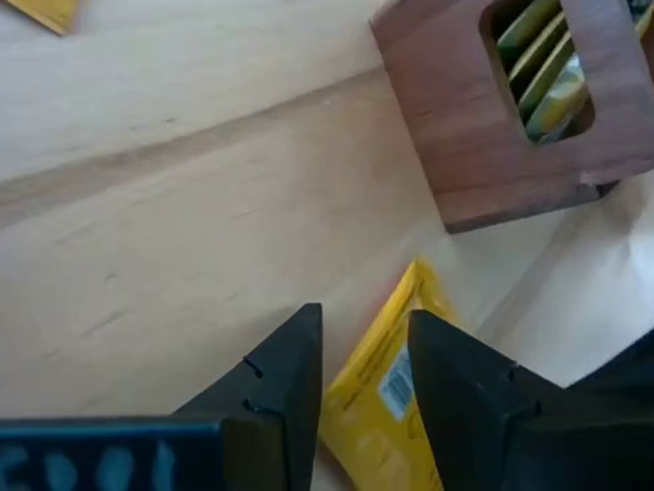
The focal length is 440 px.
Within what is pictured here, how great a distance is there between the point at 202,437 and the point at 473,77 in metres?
0.11

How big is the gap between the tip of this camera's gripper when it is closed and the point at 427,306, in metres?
0.02

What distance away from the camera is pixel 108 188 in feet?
0.25

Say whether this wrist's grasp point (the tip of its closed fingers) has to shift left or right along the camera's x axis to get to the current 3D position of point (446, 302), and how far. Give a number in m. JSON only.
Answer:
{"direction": "right", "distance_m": 0.023}

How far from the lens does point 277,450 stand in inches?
2.27

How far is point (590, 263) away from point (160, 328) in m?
0.18

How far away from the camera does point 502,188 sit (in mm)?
117

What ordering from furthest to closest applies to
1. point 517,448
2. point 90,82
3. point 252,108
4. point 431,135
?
point 431,135 > point 252,108 > point 90,82 > point 517,448

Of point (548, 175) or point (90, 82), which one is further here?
point (548, 175)

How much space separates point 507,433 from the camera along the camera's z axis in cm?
6.0

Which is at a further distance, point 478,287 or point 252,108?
point 478,287

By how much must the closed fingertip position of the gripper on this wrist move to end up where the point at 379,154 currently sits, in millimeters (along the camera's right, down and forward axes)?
(4, -44, 9)

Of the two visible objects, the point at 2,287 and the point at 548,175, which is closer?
the point at 2,287

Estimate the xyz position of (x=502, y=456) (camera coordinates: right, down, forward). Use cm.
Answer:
(2.5, 3.0, 6.1)

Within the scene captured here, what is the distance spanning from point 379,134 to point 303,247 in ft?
0.14

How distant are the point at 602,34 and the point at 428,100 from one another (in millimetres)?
42

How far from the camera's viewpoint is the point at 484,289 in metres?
0.14

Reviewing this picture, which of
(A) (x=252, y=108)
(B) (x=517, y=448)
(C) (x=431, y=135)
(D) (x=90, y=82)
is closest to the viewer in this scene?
(B) (x=517, y=448)

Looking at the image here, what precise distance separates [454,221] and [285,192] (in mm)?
55

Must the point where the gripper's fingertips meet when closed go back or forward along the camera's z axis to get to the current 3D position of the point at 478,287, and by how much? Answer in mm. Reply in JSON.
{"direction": "forward", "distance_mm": 25}

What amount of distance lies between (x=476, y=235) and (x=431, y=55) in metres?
0.06

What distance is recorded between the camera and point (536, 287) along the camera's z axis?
155mm

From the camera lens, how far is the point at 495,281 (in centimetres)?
14.0

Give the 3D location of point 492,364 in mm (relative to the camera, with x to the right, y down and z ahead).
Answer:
(28, 20, 75)

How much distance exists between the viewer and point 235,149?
0.09m

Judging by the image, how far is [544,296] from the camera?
0.518 ft

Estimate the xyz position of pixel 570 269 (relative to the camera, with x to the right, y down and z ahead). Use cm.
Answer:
(9.6, 0.9, 17.3)
